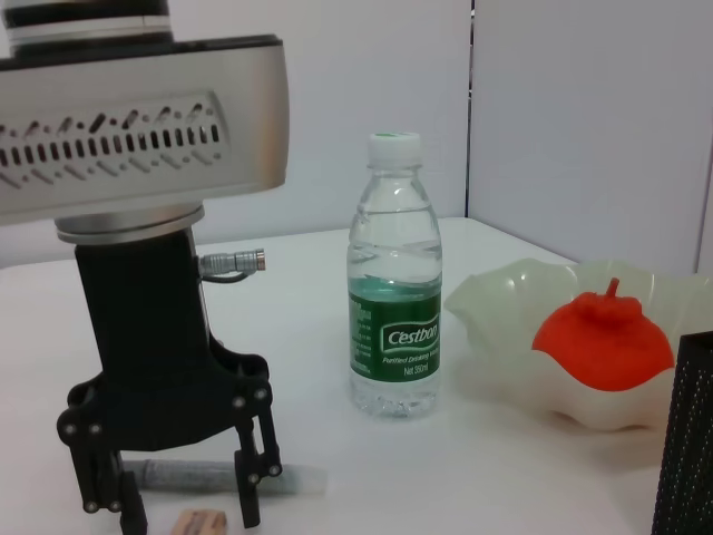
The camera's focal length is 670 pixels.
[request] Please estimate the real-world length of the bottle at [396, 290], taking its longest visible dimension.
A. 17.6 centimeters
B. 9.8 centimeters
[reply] A.
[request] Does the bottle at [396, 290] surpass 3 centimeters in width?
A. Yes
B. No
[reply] A.
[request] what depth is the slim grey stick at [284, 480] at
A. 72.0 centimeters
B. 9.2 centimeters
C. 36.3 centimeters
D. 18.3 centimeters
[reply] C.
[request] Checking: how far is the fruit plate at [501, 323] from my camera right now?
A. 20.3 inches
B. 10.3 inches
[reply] A.
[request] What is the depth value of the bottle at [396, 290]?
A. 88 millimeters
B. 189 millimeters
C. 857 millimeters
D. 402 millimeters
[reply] D.
